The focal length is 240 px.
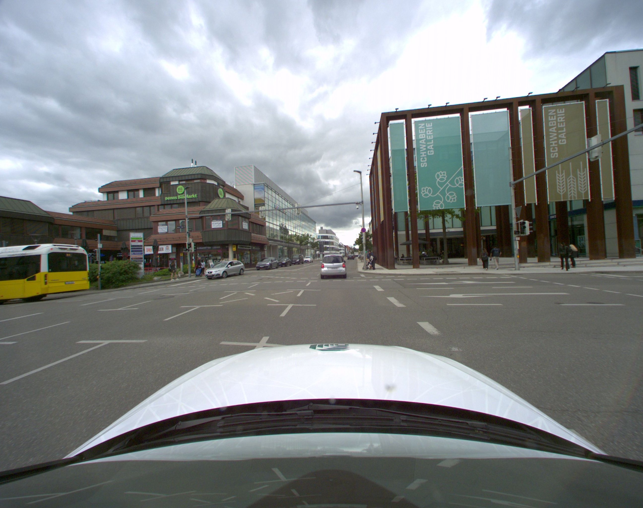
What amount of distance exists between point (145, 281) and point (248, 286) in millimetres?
13090

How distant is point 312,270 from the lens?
22.7 m

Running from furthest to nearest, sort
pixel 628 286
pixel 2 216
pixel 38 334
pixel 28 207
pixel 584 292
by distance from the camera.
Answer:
pixel 28 207 → pixel 2 216 → pixel 628 286 → pixel 584 292 → pixel 38 334

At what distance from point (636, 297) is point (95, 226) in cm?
5136

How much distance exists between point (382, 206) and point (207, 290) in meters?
15.9

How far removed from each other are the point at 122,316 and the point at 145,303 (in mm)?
2280

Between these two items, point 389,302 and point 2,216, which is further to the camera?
point 2,216

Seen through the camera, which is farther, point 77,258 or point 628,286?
point 77,258

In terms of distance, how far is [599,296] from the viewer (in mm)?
7487

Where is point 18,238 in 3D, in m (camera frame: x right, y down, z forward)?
(-33.67, -1.53, 26.38)

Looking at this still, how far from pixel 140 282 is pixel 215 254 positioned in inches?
679

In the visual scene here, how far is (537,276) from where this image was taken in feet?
41.7

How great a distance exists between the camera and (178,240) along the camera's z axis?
3019cm

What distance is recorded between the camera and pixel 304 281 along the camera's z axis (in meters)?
14.0

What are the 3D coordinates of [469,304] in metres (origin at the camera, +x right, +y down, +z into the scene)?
(4.04, 1.44, 6.74)

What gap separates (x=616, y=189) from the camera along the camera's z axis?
17870 mm

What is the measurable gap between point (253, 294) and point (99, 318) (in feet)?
15.1

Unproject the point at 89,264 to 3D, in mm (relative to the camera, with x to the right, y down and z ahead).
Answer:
(-15630, 800, 15897)

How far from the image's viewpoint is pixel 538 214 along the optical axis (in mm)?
18809

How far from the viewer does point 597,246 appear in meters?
17.9

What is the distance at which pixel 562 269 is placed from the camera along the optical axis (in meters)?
15.3

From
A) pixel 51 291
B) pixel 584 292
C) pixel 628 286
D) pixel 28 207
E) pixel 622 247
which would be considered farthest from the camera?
pixel 28 207
